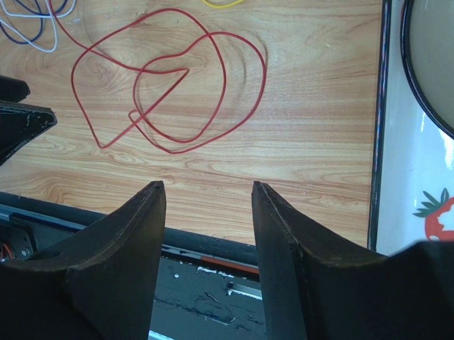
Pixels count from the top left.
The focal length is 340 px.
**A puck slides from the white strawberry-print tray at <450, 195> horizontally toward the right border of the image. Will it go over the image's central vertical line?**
no

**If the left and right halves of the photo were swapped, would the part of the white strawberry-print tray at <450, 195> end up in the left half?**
yes

